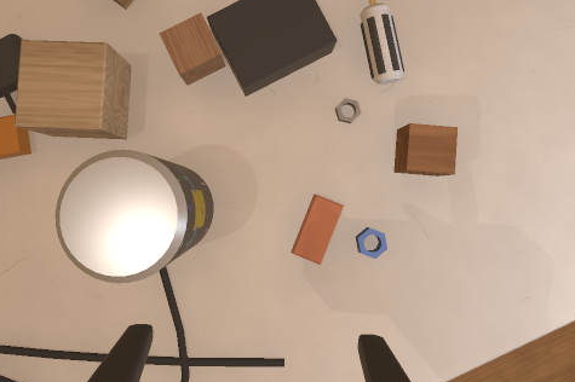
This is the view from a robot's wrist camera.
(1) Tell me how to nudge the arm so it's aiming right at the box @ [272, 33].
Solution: 0.6 cm to the right / 5.0 cm up
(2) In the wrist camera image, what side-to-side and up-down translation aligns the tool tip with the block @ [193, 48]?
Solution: 5.0 cm to the left / 4.0 cm up
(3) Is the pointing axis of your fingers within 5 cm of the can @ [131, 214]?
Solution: No
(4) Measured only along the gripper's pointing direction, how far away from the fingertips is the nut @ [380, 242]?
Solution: 20.9 cm
